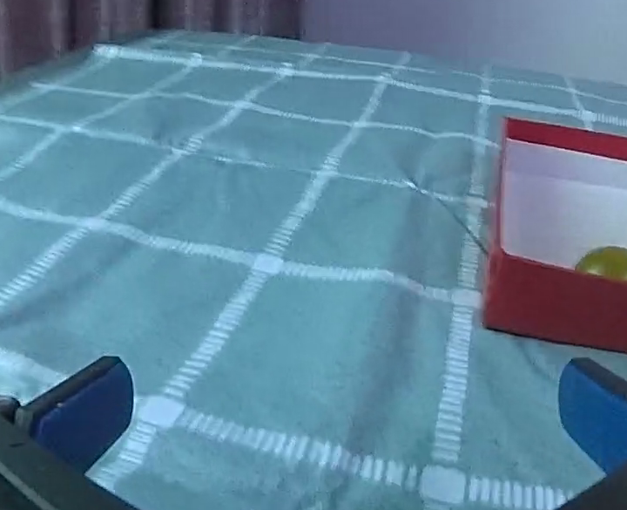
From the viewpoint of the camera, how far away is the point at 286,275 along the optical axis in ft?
0.899

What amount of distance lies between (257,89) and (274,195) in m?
0.200

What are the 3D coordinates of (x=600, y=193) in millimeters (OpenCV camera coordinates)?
(174, -36, 366)

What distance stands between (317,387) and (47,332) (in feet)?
0.335

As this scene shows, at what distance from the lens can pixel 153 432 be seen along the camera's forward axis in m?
0.188

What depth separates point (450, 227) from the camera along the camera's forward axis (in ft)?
1.054

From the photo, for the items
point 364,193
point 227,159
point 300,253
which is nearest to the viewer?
point 300,253

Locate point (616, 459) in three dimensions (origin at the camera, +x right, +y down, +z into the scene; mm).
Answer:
(54, 38, 105)

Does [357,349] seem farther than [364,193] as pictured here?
No

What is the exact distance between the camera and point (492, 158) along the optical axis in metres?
0.408

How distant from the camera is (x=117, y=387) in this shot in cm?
12.6

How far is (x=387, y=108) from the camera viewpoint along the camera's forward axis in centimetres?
48.6

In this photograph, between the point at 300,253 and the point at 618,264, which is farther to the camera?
the point at 300,253

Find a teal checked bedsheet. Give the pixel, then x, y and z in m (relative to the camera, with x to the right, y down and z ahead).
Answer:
[279, 212], at (-0.017, -0.022, 0.327)

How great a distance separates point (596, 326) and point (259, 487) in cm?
14.0

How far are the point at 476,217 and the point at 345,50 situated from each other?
0.400 meters

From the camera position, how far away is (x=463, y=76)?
60.8 cm

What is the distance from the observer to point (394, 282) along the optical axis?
274mm
